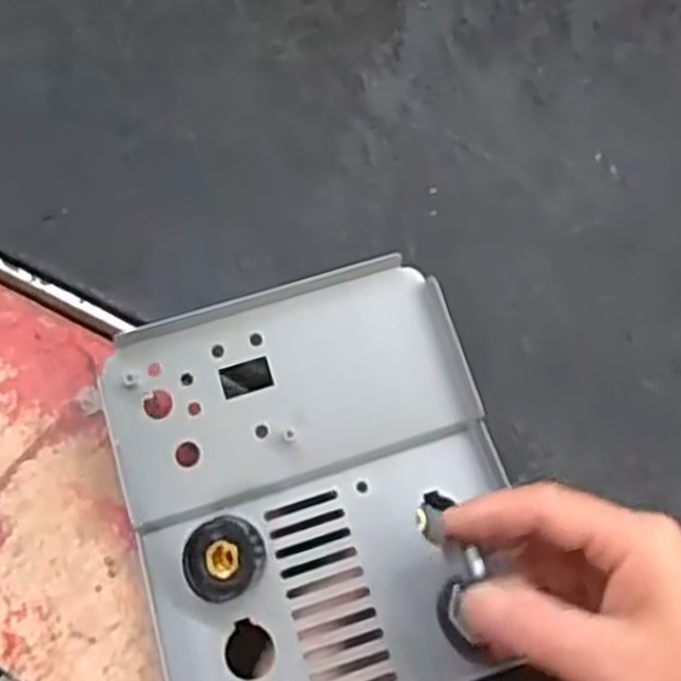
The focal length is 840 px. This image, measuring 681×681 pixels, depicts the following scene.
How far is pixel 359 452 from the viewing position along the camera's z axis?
38.8 cm

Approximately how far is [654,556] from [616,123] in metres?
0.290

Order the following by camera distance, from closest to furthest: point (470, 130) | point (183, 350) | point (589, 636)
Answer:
point (589, 636) → point (183, 350) → point (470, 130)

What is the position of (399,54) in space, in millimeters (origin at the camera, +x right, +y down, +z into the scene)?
(37, -182, 513)

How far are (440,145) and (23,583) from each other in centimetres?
30.9

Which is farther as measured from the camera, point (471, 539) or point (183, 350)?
point (183, 350)

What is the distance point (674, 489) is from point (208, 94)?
0.320 meters

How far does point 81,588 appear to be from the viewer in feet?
1.215

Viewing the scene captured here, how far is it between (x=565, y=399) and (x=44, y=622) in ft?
0.815

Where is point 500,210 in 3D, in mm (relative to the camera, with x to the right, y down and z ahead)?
(87, -74, 464)

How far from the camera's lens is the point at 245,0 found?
537 mm

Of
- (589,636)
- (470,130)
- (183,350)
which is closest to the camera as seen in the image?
(589,636)

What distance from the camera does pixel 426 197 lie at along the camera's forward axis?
460 mm

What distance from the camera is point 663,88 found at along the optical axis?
0.530 metres

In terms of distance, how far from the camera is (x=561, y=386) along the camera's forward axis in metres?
0.417

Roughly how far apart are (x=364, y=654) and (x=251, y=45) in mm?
349

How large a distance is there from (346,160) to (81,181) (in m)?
0.147

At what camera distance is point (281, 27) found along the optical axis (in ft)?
1.722

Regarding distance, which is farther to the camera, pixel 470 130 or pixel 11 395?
pixel 470 130

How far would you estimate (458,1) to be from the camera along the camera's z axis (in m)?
0.546

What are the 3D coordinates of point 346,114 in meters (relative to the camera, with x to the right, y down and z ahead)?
(0.003, -0.133, 0.479)

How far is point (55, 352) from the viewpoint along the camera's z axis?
1.354 ft
